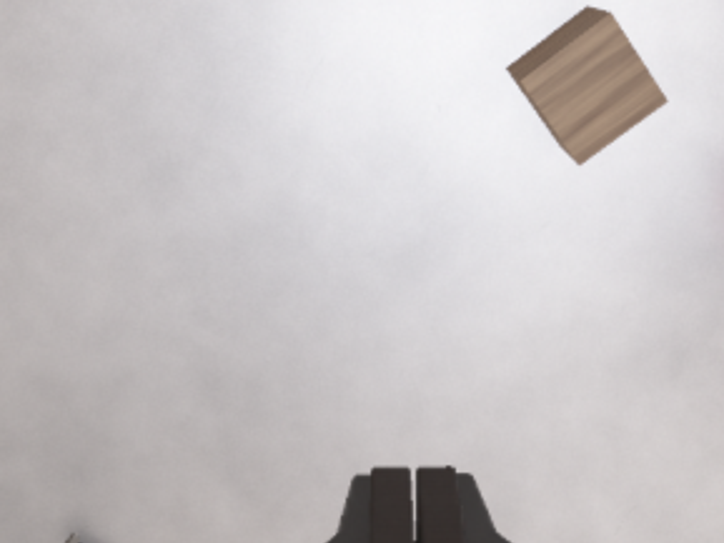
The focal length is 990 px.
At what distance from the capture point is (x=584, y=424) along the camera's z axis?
31.7cm

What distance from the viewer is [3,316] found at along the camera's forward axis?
0.30m

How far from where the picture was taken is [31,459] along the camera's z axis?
31.9 centimetres

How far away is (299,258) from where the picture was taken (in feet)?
0.98

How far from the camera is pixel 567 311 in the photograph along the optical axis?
0.30 metres

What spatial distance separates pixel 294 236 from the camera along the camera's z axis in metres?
0.30
